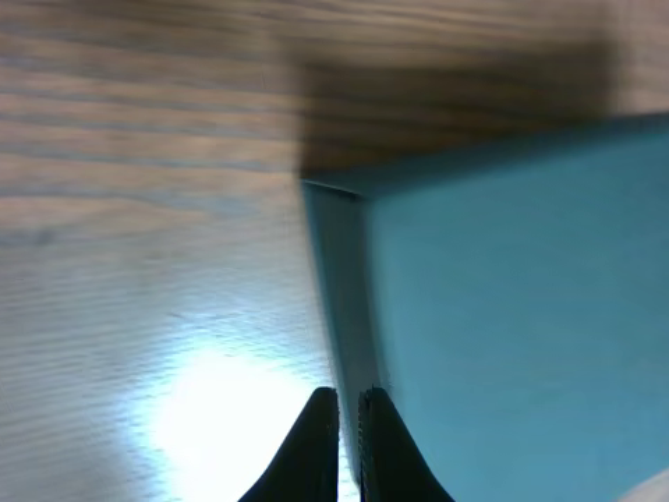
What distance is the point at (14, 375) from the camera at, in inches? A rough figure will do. The depth is 8 in.
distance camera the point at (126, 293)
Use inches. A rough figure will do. I'd say 8 in.
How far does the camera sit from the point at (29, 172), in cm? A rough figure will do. It's about 18 cm away.
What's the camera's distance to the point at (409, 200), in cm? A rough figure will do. Maybe 15 cm.
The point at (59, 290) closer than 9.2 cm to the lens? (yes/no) No.
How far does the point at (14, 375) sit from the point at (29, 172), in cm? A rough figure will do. The distance is about 9 cm.
